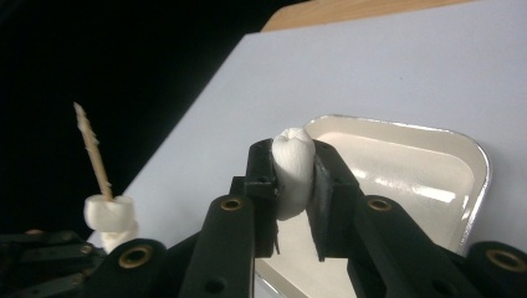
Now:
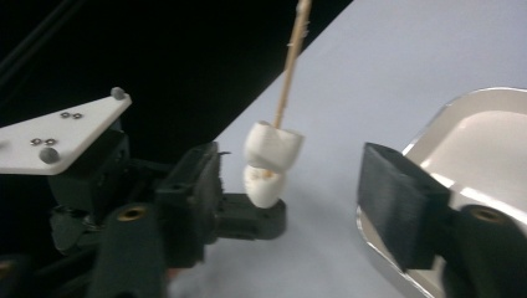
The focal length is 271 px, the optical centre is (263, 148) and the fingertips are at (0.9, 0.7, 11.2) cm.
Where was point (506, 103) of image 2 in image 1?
[337, 127]
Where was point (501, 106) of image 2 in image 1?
[335, 129]
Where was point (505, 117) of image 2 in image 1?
[339, 137]
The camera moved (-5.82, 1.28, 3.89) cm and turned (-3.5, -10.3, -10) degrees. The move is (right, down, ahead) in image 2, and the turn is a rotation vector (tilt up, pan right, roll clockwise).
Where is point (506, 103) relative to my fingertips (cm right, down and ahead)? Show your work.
Match in image 1: (337, 127)
Lens distortion: small
Corrected for the turn = (337, 127) rotated by (3.5, 10.3, 10) degrees = (397, 127)
Parallax in x = 397 - 506 = -109 px
Pixels from centre = 397 - 263 = 134 px
Depth = (focal length * move right - pixels from centre * move ahead) / parallax = (271 * (-5.82) - 134 * 3.89) / (-109) = (-1577.22 - 521.26) / (-109) = -2098.48 / (-109) = 19.3 cm
Right of the camera ~ 17.5 cm
Down from the camera ~ -3.2 cm
Offset = (right, down, depth) - fingertips = (17.5, -3.2, 19.3) - (0.9, 0.7, 11.2) = (16.6, -3.9, 8.1) cm
Between the fingers? no
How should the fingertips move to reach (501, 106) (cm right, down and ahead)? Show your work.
Match in image 1: (335, 129)
Lens distortion: small
Corrected for the turn = (335, 129) rotated by (3.5, 10.3, 10) degrees = (395, 129)
Parallax in x = 395 - 501 = -106 px
Pixels from centre = 395 - 263 = 132 px
Depth = (focal length * move right - pixels from centre * move ahead) / parallax = (271 * (-5.82) - 132 * 3.89) / (-106) = (-1577.22 - 513.48) / (-106) = -2090.7 / (-106) = 19.7 cm
Right of the camera ~ 17.5 cm
Down from the camera ~ -3.1 cm
Offset = (right, down, depth) - fingertips = (17.5, -3.1, 19.7) - (0.9, 0.7, 11.2) = (16.6, -3.8, 8.5) cm
Between the fingers? no
